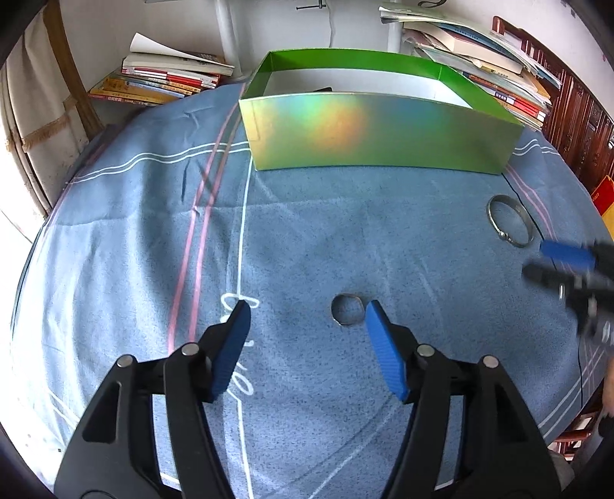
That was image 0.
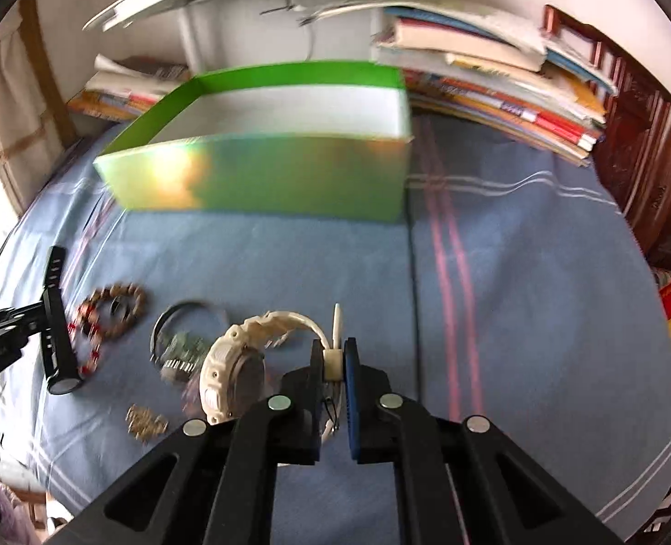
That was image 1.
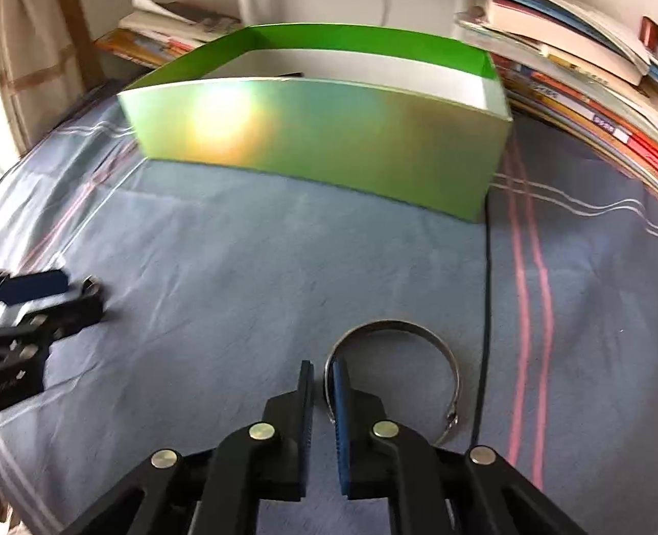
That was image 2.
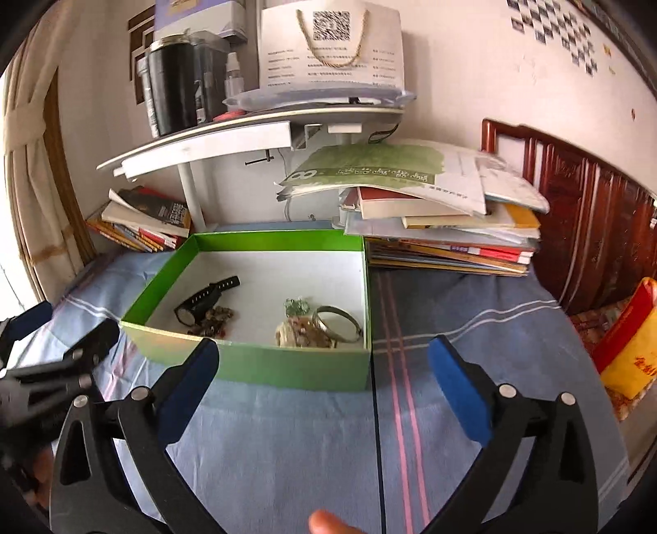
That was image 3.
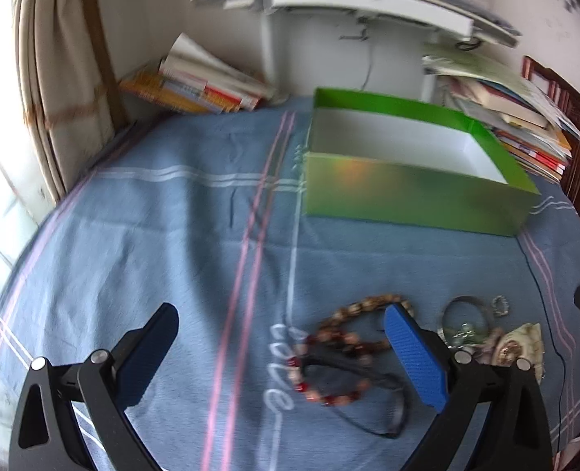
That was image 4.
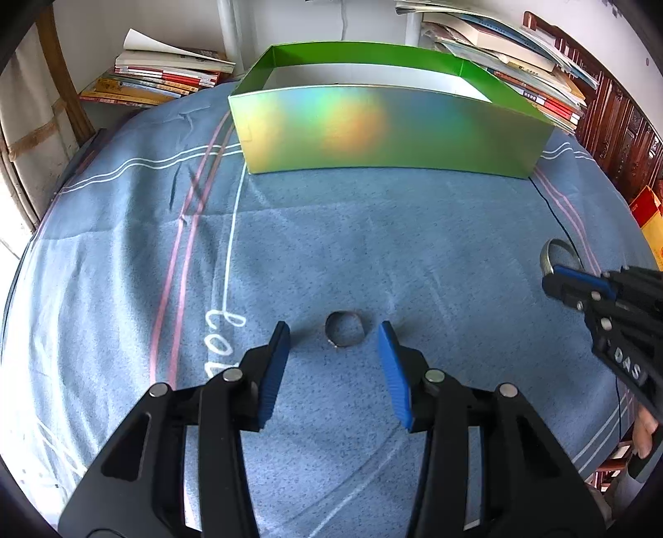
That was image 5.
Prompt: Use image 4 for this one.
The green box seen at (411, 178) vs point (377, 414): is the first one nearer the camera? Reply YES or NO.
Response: NO

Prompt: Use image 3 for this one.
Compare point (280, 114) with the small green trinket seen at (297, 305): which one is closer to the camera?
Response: Closer: point (280, 114)

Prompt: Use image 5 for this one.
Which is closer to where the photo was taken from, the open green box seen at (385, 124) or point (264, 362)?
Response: Point (264, 362) is in front.

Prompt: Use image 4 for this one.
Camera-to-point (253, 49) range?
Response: Estimated at 17.7 in.

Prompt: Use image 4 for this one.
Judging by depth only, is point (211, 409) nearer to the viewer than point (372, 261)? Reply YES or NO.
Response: YES

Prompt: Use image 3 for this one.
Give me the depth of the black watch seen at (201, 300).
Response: Somewhere near 12.4 in.

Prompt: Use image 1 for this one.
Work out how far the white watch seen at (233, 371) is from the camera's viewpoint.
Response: The camera is 3.8 in from the white watch seen at (233, 371).

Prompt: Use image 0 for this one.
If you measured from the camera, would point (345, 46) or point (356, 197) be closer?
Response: It looks like point (356, 197) is nearer.

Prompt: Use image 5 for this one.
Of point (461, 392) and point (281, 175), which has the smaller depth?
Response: Point (461, 392) is in front.

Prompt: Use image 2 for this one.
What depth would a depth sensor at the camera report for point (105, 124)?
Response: It's about 12.1 in away.

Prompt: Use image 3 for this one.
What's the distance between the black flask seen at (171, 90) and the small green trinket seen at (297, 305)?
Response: ~13.8 in

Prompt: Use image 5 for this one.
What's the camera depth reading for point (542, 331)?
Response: Around 4.7 in.

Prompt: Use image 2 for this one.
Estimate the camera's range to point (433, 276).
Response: About 6.2 in from the camera.

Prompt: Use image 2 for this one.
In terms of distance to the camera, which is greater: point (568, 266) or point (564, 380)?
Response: Point (568, 266) is the more distant one.

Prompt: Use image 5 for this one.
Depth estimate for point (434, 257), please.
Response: 6.0 in or so.

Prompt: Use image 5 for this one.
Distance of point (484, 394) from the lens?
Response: About 2.6 in from the camera.

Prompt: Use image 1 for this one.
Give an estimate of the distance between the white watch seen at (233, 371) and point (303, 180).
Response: Just about 5.2 in.

